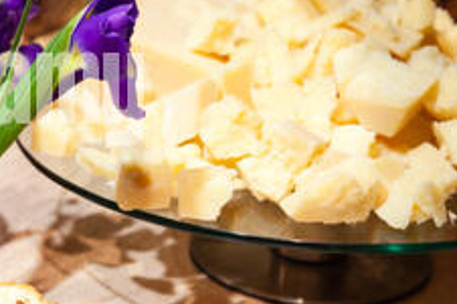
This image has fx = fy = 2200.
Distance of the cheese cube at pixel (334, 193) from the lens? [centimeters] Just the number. 98.3
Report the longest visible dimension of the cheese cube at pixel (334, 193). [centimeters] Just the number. 4.4
